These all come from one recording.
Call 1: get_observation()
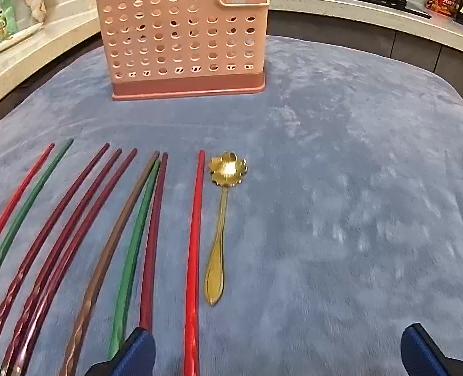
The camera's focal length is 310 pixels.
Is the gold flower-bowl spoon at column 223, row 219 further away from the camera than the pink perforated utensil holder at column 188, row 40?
no
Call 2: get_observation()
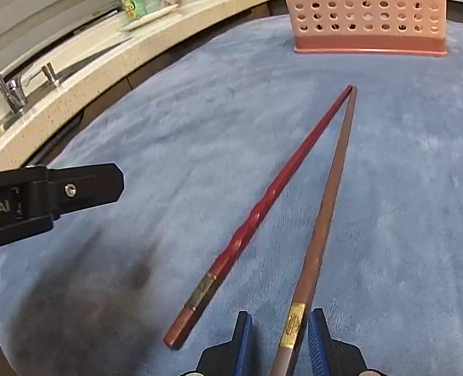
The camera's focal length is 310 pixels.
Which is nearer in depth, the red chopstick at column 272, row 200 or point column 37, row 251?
the red chopstick at column 272, row 200
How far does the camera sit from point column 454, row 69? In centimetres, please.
about 24.5 cm
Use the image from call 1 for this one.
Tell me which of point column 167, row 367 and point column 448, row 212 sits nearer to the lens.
point column 167, row 367
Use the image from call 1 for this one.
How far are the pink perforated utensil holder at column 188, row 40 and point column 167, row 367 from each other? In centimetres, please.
about 29.7 cm
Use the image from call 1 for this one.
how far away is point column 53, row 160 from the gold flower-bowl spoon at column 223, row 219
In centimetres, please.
about 19.9 cm
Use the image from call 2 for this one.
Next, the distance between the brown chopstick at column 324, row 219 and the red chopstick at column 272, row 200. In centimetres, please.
about 3.4 cm
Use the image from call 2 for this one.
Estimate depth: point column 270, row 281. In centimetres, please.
about 13.7 cm
